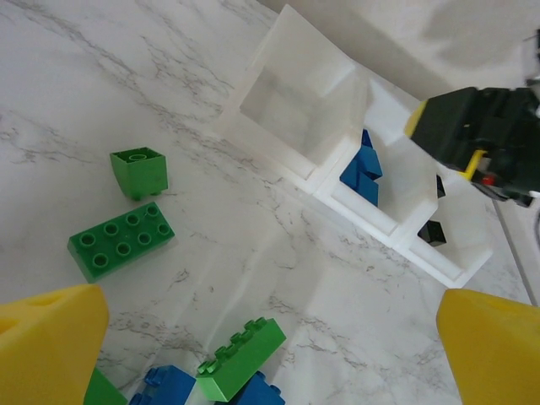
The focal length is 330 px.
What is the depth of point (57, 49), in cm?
28.2
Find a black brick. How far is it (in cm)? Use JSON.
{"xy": [433, 232], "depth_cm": 44.1}
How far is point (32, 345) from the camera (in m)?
0.068
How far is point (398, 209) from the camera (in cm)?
39.5
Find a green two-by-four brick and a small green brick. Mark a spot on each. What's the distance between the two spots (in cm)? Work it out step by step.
Green two-by-four brick: at (120, 241), depth ≈ 22.6 cm
Small green brick: at (139, 171), depth ≈ 24.8 cm
Gap in the image plane ≈ 5.0 cm
Depth gap = 24.8 − 22.6 = 2.2 cm
Distance = √(gap in the image plane² + depth gap²) = √(5.0² + 2.2²) = 5.5 cm
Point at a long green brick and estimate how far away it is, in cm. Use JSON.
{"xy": [240, 358], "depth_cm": 22.7}
